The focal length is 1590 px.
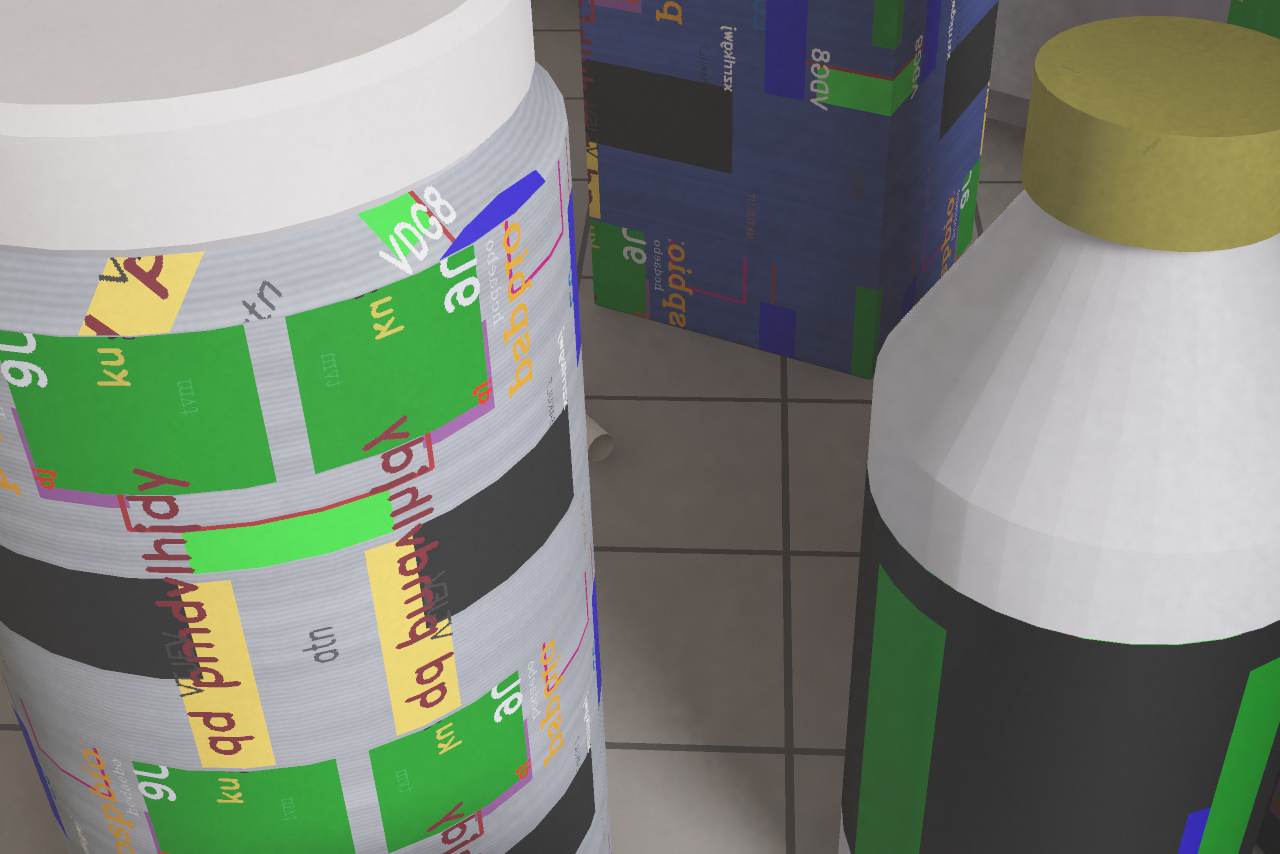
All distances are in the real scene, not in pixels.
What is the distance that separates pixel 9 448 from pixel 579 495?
0.07 m

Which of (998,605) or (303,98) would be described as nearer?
(303,98)

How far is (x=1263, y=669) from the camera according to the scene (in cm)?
18.4

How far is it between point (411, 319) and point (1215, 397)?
8.4 cm

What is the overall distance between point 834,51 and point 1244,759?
171 mm

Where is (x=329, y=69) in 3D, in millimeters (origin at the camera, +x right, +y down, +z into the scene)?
(-27, -31, 139)

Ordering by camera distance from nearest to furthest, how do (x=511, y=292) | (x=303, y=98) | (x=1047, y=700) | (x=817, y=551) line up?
(x=303, y=98) → (x=511, y=292) → (x=1047, y=700) → (x=817, y=551)

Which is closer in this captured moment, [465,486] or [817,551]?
[465,486]

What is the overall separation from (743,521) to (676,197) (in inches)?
3.13

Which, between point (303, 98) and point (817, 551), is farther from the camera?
point (817, 551)

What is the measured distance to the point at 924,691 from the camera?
0.651ft

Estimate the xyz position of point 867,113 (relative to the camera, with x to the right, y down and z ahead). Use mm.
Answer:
(46, -63, 320)

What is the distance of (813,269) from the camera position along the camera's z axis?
348 mm

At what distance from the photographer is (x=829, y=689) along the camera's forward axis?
283mm

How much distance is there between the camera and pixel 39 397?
147mm

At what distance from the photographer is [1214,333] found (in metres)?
0.17

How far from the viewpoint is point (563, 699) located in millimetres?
202

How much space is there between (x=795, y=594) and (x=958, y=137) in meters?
0.13

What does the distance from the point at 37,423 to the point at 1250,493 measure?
0.405 feet

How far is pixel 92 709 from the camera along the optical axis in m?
0.18

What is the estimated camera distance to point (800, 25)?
0.32 metres

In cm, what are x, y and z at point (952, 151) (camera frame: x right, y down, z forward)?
(7.2, -6.3, 36.6)

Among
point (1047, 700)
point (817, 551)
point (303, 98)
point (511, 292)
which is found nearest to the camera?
point (303, 98)
